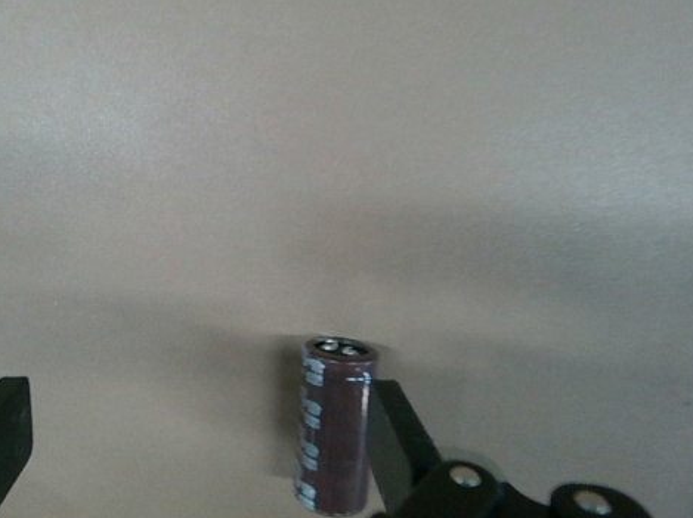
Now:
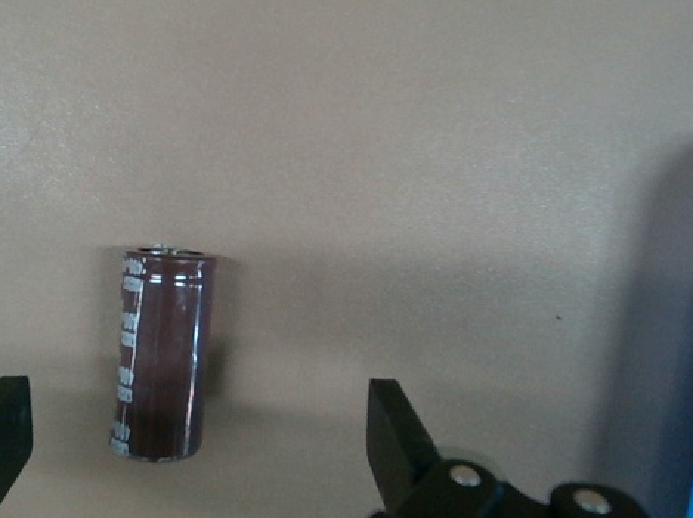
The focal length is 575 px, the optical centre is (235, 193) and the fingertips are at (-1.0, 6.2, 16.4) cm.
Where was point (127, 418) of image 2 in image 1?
[313, 482]
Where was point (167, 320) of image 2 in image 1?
[343, 408]
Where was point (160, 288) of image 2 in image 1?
[336, 383]
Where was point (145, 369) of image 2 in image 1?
[326, 445]
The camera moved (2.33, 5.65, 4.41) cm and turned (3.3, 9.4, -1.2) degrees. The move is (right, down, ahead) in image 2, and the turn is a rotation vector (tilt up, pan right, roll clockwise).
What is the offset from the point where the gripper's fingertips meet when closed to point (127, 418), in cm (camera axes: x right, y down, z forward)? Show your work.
Match in image 1: (313, 482)
Lens distortion: small
Corrected for the turn = (313, 482) rotated by (-3.3, -9.4, 1.2) degrees = (213, 523)
Disparity in y = 523 - 418 = 105 px
Pixels from centre = 523 - 193 = 330 px
Depth = (focal length · move down - pixels from centre · move ahead) / disparity = (575 · 5.65 - 330 · 4.41) / 105 = (3248.75 - 1455.3) / 105 = 1793.45 / 105 = 17.1 cm
Right of the camera = (x - centre x) · depth / focal length = (127 - 235) · 17.1 / 575 = -3.2 cm
Down from the camera = (y - centre y) · depth / focal length = (418 - 193) · 17.1 / 575 = 6.7 cm
From the fingertips = (right, down, depth) - fingertips = (-3.2, 6.7, 17.1) - (-1.0, 6.2, 16.4) = (-2.2, 0.5, 0.7) cm
Between the fingers? maybe
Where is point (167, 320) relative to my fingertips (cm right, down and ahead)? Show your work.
Match in image 1: (343, 408)
Lens distortion: small
Corrected for the turn = (343, 408) rotated by (-3.3, -9.4, 1.2) degrees = (244, 444)
Disparity in y = 444 - 320 = 124 px
Pixels from centre = 444 - 193 = 251 px
Depth = (focal length · move down - pixels from centre · move ahead) / disparity = (575 · 5.65 - 251 · 4.41) / 124 = (3248.75 - 1106.91) / 124 = 2141.84 / 124 = 17.3 cm
Right of the camera = (x - centre x) · depth / focal length = (167 - 235) · 17.3 / 575 = -2.0 cm
Down from the camera = (y - centre y) · depth / focal length = (320 - 193) · 17.3 / 575 = 3.8 cm
From the fingertips = (right, down, depth) - fingertips = (-2.0, 3.8, 17.3) - (-1.0, 6.2, 16.4) = (-1.0, -2.4, 0.9) cm
Between the fingers? no
